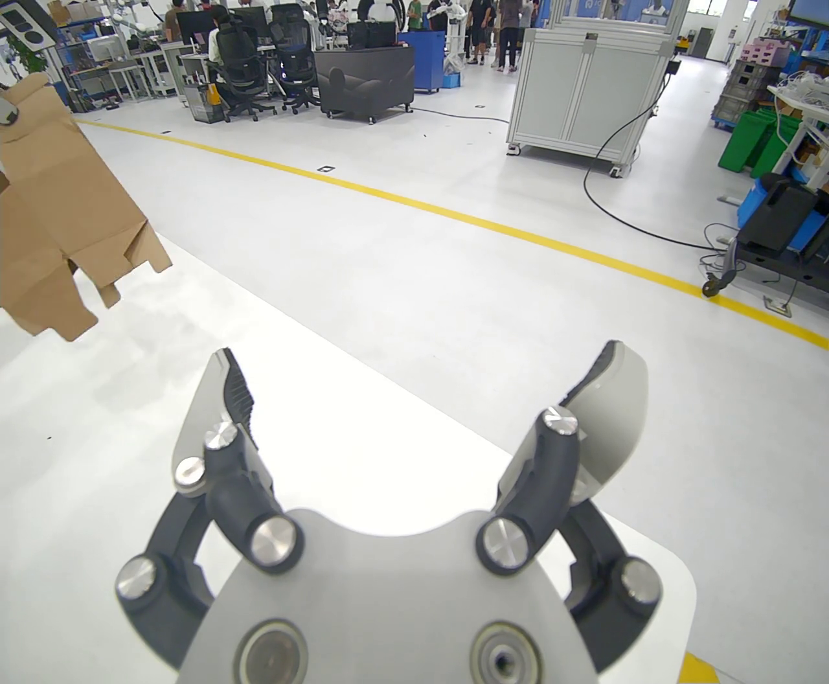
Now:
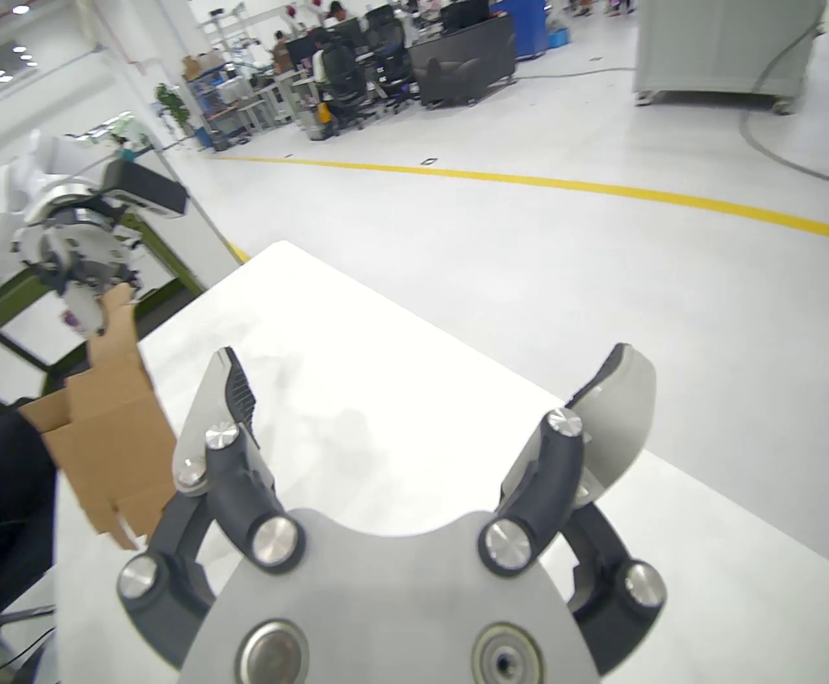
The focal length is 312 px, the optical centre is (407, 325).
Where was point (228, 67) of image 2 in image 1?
[105, 22]
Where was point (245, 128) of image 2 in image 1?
[115, 92]
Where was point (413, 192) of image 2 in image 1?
[307, 196]
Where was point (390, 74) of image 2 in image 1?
[292, 73]
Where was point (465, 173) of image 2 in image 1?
[361, 186]
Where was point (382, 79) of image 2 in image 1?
[283, 75]
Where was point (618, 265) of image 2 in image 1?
[487, 288]
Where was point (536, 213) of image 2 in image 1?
[423, 234]
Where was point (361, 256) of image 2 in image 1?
[244, 255]
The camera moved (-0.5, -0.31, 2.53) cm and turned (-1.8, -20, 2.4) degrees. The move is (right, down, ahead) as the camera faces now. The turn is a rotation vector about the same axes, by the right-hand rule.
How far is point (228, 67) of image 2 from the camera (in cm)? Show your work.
In image 1: (105, 22)
Lens distortion: too large to triangulate
Estimated depth ≈ 321.2 cm
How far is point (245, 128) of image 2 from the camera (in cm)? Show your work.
In image 1: (115, 92)
Lens distortion: too large to triangulate
Estimated depth ≈ 335.4 cm
